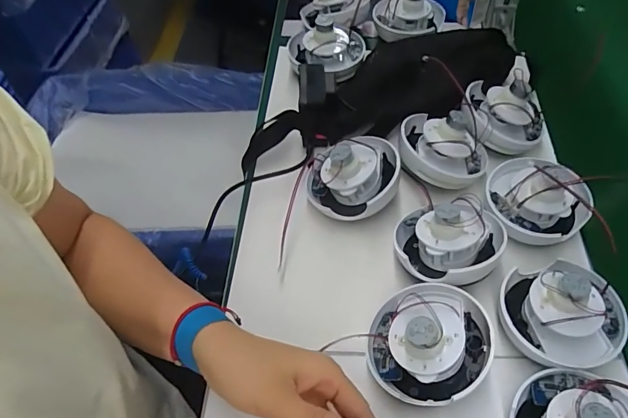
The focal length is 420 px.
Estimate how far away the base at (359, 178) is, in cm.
45.9
